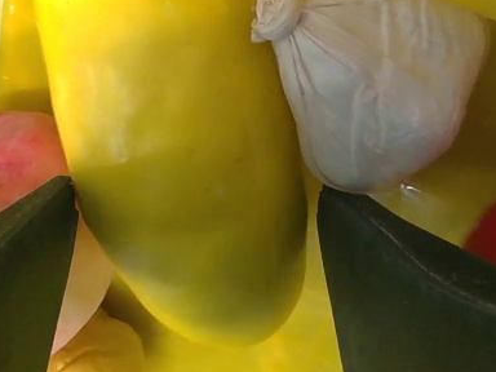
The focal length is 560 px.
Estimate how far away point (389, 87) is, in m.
0.11
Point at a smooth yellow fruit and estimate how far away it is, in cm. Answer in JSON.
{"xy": [176, 127], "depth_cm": 12.1}
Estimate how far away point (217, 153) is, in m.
0.12
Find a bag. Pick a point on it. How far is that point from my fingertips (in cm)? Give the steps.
Where the fingertips would meet: pixel (195, 184), depth ≈ 14.9 cm
Bag: pixel (377, 48), depth ≈ 10.6 cm
Ahead = object depth − fingertip depth = 10.6 − 14.9 = -4.3 cm
Right of the fingertips ≈ 3.5 cm
Down from the fingertips ≈ -3.1 cm
Distance = √(ahead² + right² + down²) = √((-4.3)² + 3.5² + (-3.1)²) = 6.4 cm
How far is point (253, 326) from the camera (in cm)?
13.9
